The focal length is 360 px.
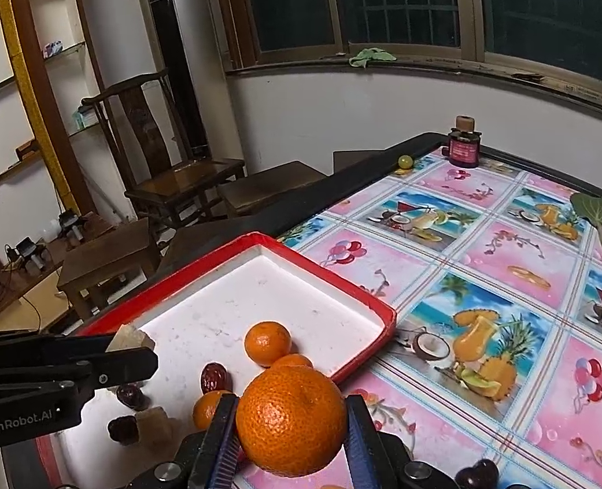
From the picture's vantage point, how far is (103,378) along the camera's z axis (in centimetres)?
15.3

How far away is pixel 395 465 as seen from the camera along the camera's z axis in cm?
6.9

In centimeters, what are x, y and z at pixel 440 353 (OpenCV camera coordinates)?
(11.8, 8.7, 27.3)

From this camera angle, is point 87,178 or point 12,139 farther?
point 87,178

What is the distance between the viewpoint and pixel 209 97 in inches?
72.83

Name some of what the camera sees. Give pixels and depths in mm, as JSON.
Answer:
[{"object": "orange", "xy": [290, 421], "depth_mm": 91}, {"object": "tray", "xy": [361, 297], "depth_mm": 305}]

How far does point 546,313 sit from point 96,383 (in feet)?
1.23

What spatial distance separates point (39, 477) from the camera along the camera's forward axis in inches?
7.52

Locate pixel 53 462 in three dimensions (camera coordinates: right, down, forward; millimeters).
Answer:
(-197, 160, 190)

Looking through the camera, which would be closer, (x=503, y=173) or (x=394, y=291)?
(x=394, y=291)

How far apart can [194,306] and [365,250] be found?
20.0cm

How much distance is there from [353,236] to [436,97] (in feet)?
3.80

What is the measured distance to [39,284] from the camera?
1.34 meters

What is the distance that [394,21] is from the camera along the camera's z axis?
1.41 metres

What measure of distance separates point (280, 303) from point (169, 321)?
0.379 ft

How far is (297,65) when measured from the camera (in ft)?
5.50

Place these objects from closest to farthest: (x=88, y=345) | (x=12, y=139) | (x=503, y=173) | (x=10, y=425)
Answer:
1. (x=10, y=425)
2. (x=88, y=345)
3. (x=503, y=173)
4. (x=12, y=139)

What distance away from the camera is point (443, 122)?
52.15 inches
